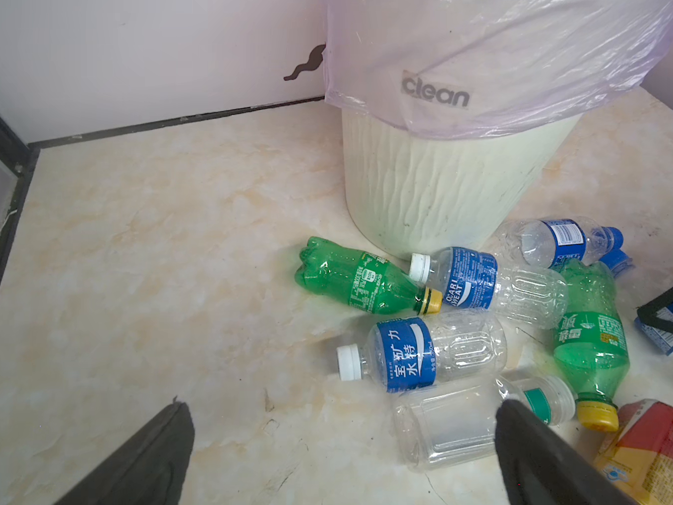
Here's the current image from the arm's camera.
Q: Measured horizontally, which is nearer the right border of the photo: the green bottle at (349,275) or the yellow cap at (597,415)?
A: The yellow cap
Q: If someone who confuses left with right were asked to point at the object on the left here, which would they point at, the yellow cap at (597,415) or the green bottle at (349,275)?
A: The yellow cap
